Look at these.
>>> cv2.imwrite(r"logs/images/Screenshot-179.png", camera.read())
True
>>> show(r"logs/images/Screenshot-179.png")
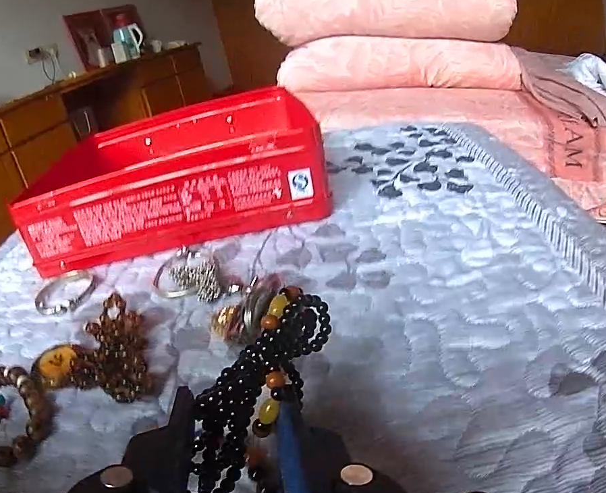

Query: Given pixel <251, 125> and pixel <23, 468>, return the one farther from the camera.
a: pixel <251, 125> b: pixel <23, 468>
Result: a
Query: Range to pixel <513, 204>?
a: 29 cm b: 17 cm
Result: a
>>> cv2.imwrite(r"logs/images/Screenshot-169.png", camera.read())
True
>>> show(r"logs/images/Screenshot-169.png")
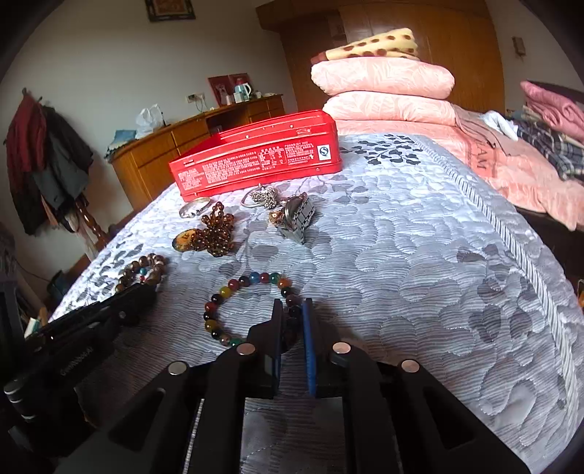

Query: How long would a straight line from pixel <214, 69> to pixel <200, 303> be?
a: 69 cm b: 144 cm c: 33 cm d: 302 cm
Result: d
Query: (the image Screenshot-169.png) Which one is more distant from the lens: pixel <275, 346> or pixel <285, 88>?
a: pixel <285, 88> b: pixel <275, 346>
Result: a
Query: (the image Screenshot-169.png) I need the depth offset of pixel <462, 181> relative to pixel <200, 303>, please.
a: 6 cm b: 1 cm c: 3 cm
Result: a
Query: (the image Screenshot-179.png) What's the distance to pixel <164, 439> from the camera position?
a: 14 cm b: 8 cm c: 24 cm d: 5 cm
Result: b
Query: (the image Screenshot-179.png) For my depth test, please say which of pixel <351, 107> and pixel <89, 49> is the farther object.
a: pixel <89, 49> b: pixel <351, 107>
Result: a
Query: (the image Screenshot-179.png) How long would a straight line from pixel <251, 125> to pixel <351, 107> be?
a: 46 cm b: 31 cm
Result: a
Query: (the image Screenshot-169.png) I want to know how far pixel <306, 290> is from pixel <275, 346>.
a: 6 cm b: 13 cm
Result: a
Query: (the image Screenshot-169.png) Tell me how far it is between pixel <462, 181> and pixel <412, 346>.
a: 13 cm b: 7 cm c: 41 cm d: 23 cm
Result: d
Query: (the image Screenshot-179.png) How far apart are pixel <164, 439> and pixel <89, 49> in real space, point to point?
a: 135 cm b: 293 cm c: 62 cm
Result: b
